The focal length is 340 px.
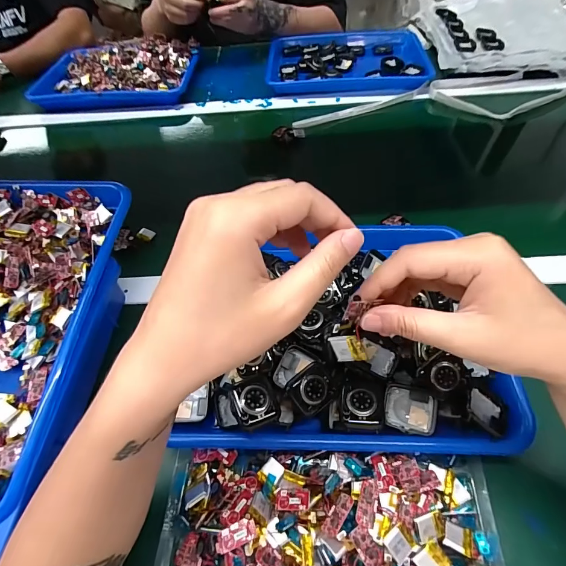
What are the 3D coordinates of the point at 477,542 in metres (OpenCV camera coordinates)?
(0.147, 0.196, 0.258)

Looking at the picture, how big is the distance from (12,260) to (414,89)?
0.709 meters

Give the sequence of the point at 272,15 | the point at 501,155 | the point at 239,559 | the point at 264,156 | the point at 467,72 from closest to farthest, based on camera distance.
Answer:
the point at 239,559, the point at 467,72, the point at 272,15, the point at 264,156, the point at 501,155

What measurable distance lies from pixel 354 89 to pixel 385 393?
24.45 inches

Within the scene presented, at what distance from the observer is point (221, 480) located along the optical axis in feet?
0.948

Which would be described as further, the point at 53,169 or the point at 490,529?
the point at 53,169

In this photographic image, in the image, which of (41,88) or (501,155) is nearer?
(41,88)

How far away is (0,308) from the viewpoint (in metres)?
0.344

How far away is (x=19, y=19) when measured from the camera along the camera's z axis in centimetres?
96.9

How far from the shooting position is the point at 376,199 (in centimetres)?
220.8

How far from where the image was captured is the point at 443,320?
190mm

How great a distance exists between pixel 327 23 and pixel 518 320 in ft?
3.044

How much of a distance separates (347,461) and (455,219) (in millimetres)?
1828

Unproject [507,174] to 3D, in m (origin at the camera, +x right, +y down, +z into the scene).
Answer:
(1.116, -0.539, 1.703)

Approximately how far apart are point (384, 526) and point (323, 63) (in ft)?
2.706

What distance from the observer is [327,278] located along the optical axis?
0.526 feet

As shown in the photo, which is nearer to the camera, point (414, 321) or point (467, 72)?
point (414, 321)

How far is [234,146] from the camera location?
1.227 metres

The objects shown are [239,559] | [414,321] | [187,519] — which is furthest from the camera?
[187,519]

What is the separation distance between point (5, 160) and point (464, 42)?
1374 millimetres

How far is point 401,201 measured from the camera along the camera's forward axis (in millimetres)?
2192

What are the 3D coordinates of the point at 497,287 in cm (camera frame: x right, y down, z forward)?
(10.9, 0.2, 17.4)

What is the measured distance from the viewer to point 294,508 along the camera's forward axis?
0.873 ft
